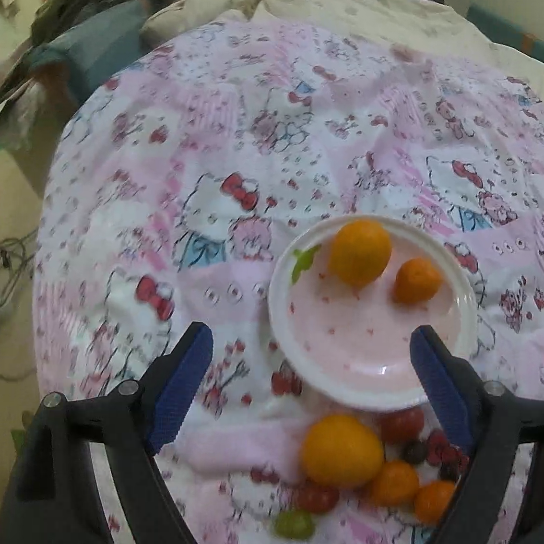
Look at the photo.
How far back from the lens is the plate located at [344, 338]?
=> ~0.260 metres.
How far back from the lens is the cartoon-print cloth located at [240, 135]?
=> ~0.401 metres.
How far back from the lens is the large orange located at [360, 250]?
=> ~0.258 metres.
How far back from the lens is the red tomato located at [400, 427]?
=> ~0.196 metres.
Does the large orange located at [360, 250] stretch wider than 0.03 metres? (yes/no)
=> Yes.
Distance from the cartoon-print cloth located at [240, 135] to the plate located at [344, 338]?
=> ~0.315 metres.
